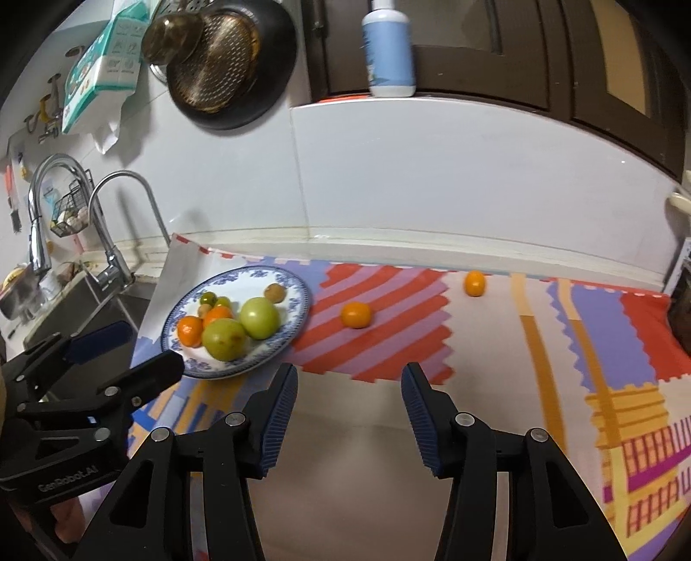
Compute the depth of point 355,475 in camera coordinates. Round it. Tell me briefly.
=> Roughly 18 centimeters.
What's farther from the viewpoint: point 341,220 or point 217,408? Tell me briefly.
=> Point 341,220, I'd say.
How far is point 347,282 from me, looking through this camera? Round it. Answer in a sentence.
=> It's roughly 38 centimeters from the lens.
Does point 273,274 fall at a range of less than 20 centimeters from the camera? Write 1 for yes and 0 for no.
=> 0
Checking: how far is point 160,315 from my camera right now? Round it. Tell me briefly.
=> Around 35 centimeters.
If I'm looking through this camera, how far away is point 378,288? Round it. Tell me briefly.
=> 36 centimeters.
